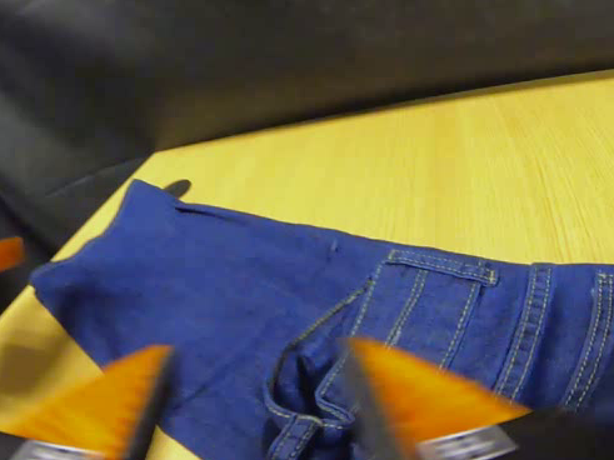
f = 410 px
(1) Check which of the spot at <499, 113> and the spot at <56, 129> is farther from the camera.
Solution: spot at <56, 129>
(2) Which of these is closer to the viewer: the spot at <430, 219> or the spot at <424, 405>?
Solution: spot at <424, 405>
(3) How much is the distance from the spot at <370, 204> to the spot at <430, 219>, in centimetres? A rough figure will do. Just the number.
Solution: 6
(4) What's the depth to the spot at <370, 204>, in centimetres? A rough figure will do. Just the number.
Solution: 34
(5) Can you tell how far the spot at <280, 84> is from the camera, in centimetres? A rough figure will do. Just the number.
Solution: 47
(6) How far does the spot at <309, 229> lie from the point of view of this shot, in centimetres? A rough figure will do. Just the number.
Solution: 33
